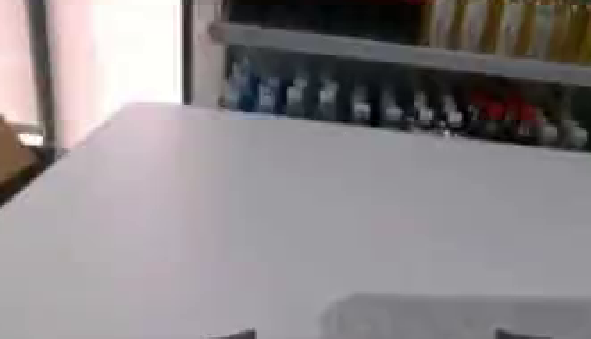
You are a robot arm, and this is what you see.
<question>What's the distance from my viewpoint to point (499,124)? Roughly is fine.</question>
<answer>Around 1.3m.</answer>
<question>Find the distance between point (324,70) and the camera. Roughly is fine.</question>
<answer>About 1.5m from the camera.</answer>
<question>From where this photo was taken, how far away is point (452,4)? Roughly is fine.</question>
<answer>1.2m or so.</answer>
